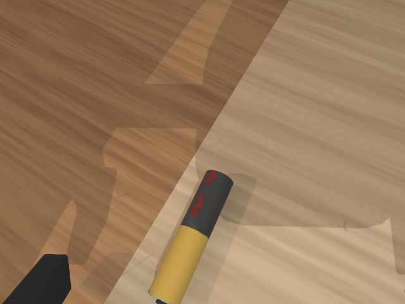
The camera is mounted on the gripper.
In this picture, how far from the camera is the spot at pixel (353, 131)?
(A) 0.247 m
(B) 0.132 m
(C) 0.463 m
(B) 0.132 m

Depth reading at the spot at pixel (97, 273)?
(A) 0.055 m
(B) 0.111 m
(B) 0.111 m

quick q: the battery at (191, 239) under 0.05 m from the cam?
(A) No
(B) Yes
(A) No

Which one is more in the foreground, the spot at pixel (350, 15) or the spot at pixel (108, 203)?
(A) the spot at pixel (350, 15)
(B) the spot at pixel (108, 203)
(B) the spot at pixel (108, 203)

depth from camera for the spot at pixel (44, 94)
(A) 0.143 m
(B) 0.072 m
(A) 0.143 m

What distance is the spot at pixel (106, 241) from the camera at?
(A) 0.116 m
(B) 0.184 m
(A) 0.116 m

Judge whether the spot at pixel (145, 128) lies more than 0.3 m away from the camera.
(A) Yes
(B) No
(B) No

